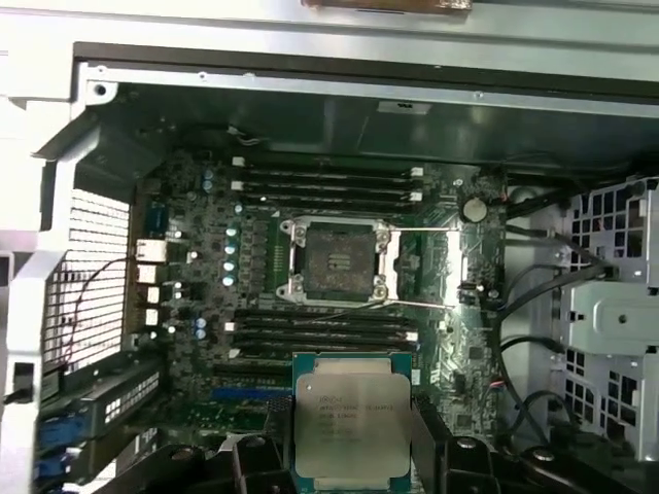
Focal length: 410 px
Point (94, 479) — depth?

23.8 cm

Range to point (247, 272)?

34.5 cm

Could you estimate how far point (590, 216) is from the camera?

33.8 cm

